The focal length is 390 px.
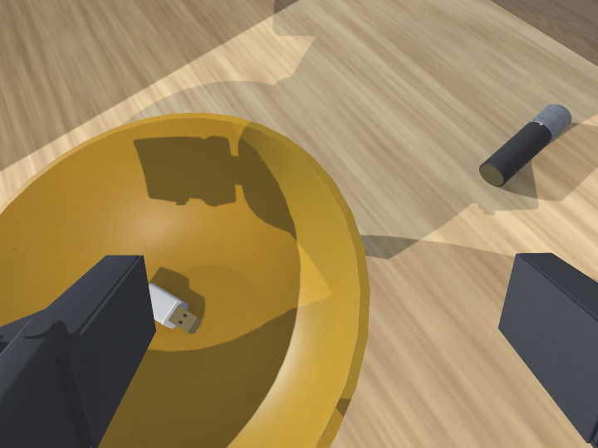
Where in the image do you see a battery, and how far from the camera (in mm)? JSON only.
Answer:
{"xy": [525, 144], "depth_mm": 188}

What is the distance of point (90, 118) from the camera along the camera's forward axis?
27.3cm

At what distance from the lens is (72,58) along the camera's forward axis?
12.11 inches

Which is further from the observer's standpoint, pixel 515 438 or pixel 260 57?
pixel 260 57

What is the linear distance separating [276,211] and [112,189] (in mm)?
81

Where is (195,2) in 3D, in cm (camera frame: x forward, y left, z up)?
(31.1, 8.2, 17.6)

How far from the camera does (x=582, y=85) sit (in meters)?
0.213

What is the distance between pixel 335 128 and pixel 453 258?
0.100 meters

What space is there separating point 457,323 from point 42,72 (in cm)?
34.3

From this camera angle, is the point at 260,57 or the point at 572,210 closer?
the point at 572,210

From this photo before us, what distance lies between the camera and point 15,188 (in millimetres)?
256

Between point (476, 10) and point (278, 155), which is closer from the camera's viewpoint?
point (278, 155)

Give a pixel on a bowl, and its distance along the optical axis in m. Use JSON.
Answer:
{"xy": [220, 255], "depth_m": 0.201}

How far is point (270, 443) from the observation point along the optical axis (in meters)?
0.144

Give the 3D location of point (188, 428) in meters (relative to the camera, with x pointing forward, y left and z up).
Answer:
(0.166, 0.047, -0.087)

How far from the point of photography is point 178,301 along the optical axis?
0.601ft

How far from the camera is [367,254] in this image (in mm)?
193

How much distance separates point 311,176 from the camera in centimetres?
15.2

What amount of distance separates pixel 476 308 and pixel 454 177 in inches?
2.70

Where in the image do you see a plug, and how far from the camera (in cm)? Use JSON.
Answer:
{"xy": [172, 310], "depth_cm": 18.1}
